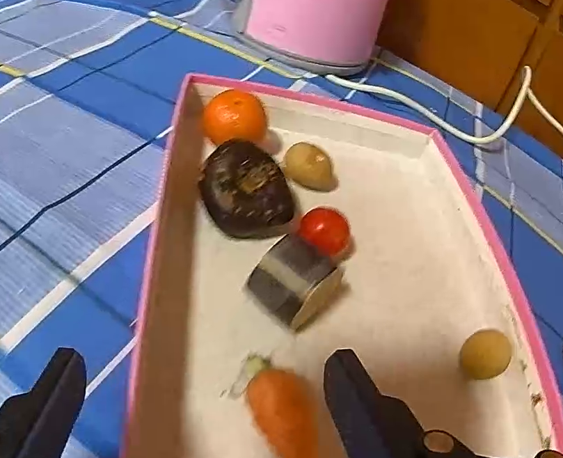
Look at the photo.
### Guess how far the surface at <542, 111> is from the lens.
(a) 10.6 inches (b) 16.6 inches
b

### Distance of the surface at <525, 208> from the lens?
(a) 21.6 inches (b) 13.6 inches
b

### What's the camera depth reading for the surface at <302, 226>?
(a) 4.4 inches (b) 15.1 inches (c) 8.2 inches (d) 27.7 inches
c

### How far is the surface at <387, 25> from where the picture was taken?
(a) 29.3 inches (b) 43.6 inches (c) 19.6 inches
c

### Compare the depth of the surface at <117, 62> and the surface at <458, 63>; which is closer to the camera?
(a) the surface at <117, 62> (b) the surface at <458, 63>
a

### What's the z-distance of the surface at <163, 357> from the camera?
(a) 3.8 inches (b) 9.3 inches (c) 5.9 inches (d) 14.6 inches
c

